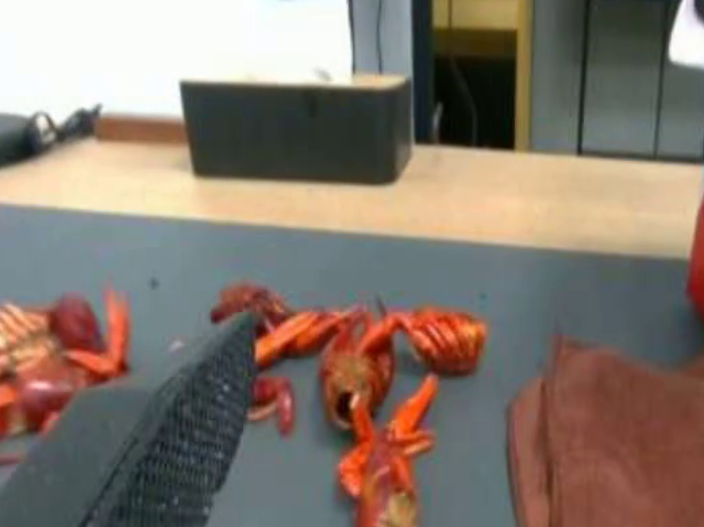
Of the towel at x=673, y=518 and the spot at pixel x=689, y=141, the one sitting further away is the spot at pixel x=689, y=141.
